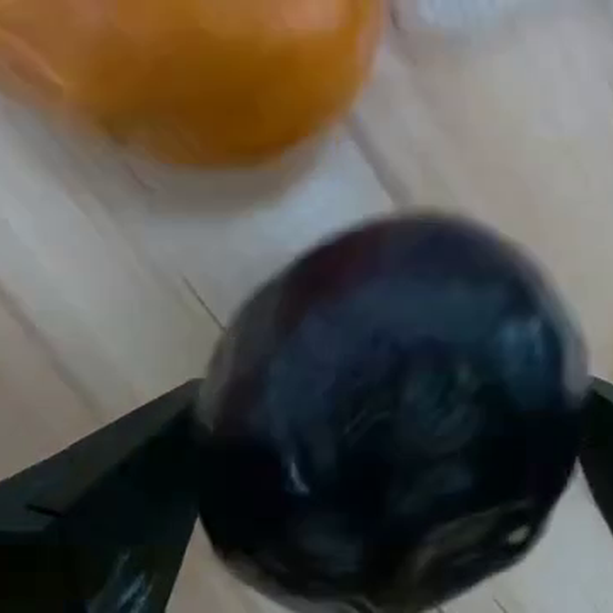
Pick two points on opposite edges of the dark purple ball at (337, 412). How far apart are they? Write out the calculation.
True span ~ 6.1 cm
Edge pixels: (194, 412), (581, 412)
Apparent span = 581 - 194 = 387 px
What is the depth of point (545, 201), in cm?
13.3
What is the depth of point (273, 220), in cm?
12.2
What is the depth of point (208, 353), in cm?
11.9
